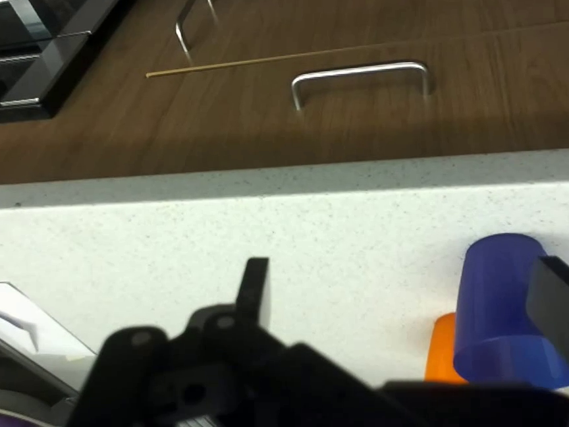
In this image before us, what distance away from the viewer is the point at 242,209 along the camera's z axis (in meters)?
0.332

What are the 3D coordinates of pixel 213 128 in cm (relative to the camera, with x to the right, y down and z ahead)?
(-5.9, -7.2, 41.0)

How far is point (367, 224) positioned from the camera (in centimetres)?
32.4

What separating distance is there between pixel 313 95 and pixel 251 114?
0.054 metres

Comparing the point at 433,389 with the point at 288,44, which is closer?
the point at 433,389

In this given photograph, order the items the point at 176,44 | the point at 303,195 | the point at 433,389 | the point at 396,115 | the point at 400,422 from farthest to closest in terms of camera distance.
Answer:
the point at 176,44 > the point at 396,115 > the point at 303,195 > the point at 433,389 > the point at 400,422

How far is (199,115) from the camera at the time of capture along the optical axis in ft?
1.404

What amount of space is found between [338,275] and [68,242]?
0.220 meters

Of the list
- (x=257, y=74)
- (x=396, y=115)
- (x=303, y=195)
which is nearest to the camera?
(x=303, y=195)

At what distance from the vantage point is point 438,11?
450 millimetres

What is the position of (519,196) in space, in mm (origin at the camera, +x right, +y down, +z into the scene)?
(141, -10, 284)

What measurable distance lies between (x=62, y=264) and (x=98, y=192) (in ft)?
0.345

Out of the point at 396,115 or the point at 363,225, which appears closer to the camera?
the point at 363,225

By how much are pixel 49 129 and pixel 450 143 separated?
36.8 centimetres

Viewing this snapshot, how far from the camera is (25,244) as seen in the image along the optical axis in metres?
0.409

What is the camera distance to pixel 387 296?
389 millimetres

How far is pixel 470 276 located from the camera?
0.304 meters

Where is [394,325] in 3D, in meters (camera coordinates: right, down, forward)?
(0.098, 0.100, 0.426)

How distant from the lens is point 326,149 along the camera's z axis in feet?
1.184

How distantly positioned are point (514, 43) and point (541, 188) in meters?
0.173

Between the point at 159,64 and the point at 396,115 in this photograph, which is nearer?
the point at 396,115

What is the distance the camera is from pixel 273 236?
1.153ft

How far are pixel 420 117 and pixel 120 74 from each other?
32.0cm
